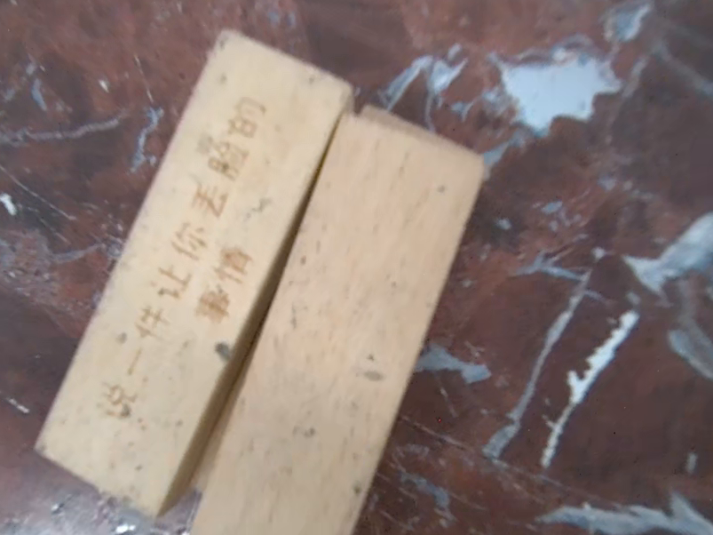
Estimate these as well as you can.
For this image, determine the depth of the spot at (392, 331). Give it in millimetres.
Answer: Close to 97 mm.
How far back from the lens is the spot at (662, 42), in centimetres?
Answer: The spot at (662, 42) sits about 13.4 cm away.
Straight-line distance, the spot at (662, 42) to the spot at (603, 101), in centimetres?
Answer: Somewhere around 1.5 cm.
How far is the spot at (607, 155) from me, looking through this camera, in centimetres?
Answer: I'd say 13.1 cm.
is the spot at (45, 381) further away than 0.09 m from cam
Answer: Yes.
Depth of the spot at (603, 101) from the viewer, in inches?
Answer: It's about 5.2 in away.
